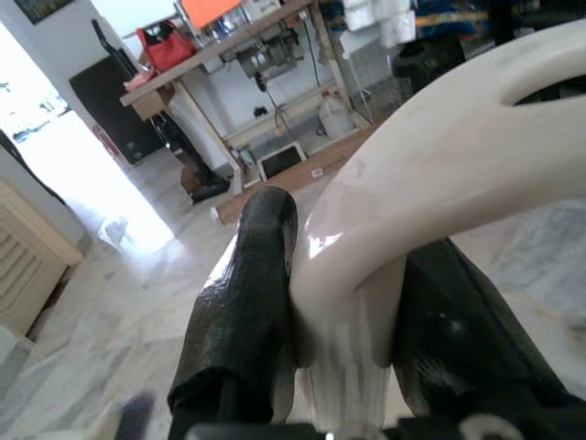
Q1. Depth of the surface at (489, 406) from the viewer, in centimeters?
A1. 6.8 cm

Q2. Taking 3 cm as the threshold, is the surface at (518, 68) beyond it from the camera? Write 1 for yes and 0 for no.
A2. 1

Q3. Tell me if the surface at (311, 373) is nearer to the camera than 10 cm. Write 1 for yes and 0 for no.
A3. 1

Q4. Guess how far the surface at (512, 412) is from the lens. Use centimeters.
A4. 6.6 cm

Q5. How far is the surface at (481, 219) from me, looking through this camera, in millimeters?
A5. 70 mm

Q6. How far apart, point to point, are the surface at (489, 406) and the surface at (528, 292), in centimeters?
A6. 94.5 cm

